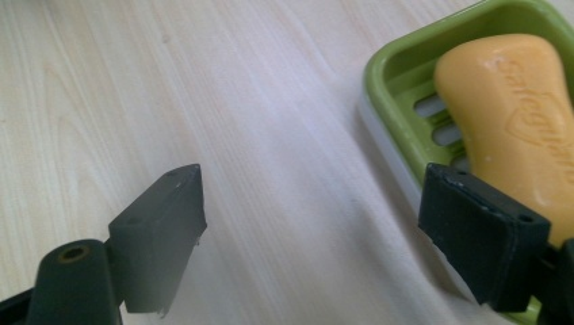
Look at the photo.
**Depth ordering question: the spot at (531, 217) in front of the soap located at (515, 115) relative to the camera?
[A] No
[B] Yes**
B

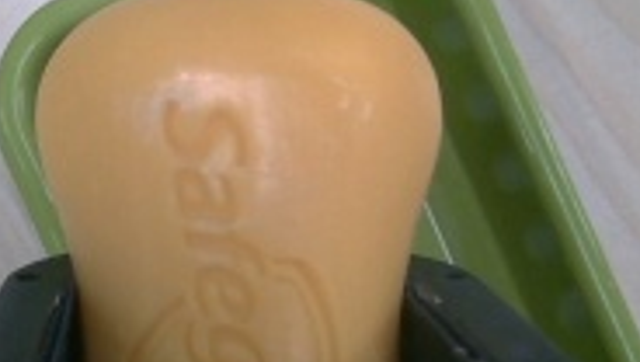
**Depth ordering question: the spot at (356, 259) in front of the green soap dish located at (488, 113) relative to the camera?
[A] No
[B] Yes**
B

